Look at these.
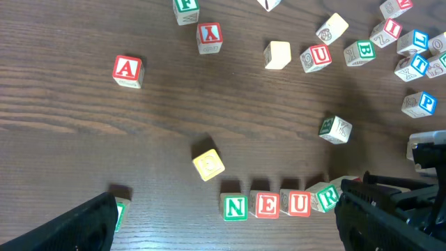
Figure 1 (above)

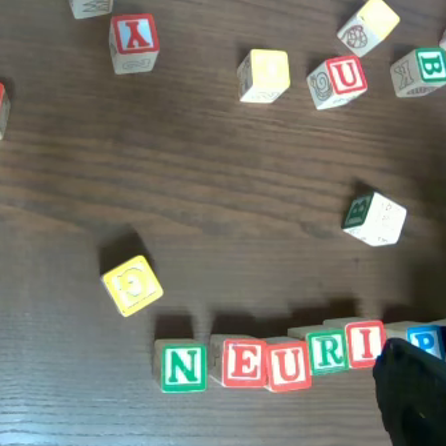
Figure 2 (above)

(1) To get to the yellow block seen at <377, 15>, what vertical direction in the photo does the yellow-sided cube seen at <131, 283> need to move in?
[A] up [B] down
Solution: [A] up
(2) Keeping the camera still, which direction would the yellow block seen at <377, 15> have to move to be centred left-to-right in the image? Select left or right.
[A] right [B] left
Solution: [B] left
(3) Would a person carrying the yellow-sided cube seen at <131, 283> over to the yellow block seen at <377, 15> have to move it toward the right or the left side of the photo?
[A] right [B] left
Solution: [A] right
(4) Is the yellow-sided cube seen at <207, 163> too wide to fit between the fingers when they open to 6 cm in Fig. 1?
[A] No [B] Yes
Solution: [A] No
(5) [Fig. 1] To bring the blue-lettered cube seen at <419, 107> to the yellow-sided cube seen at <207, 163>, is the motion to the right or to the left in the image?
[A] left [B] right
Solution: [A] left
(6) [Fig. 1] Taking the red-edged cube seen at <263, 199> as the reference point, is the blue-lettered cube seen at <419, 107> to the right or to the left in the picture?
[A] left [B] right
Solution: [B] right
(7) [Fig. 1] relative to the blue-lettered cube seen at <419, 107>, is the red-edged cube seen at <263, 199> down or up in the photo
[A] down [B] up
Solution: [A] down
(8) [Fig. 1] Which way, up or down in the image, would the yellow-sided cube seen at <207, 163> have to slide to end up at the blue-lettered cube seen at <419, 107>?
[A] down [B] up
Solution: [B] up
